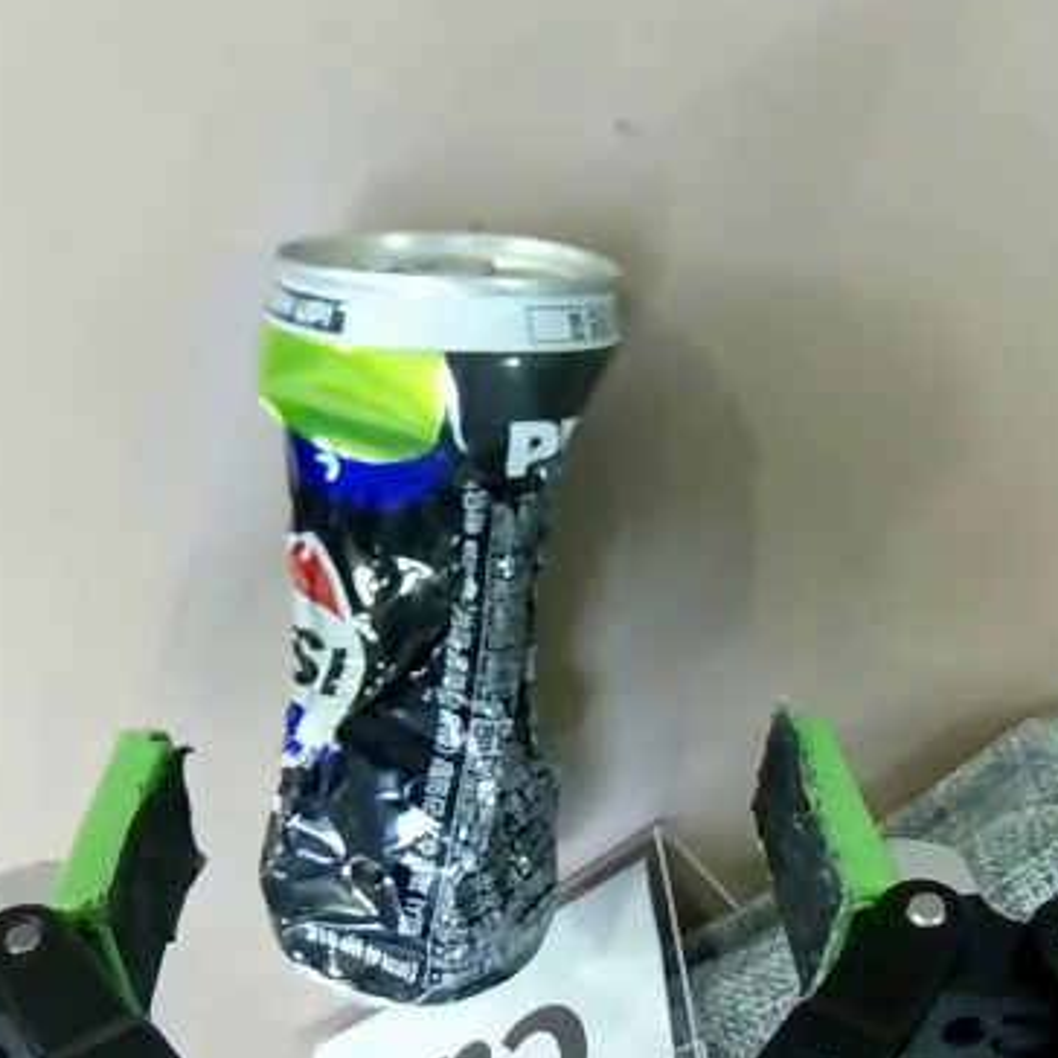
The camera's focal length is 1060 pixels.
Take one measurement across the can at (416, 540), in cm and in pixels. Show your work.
Actual size ≈ 13.8 cm
Endpoints: (365, 995), (451, 232)
Size in the image = √((451 − 365)² + (995 − 232)²) = 768 px
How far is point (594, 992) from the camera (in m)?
0.201
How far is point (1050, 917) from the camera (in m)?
0.088
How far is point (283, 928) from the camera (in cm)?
18.7
